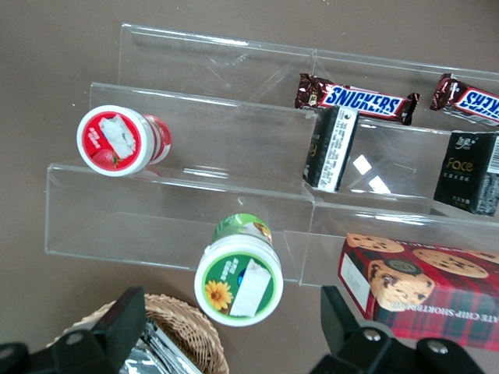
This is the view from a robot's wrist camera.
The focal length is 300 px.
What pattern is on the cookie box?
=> It has a dark red and black plaid pattern with pictures of chocolate chip cookies.
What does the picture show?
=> A robot gripper faces clear stepped trays holding Snickers bars, small black boxes, a red-lidded and a green-lidded container, and a cookie box, with a wicker basket nearby.
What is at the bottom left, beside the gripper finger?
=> A woven wicker basket
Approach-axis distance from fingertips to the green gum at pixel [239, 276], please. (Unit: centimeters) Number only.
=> 2.8
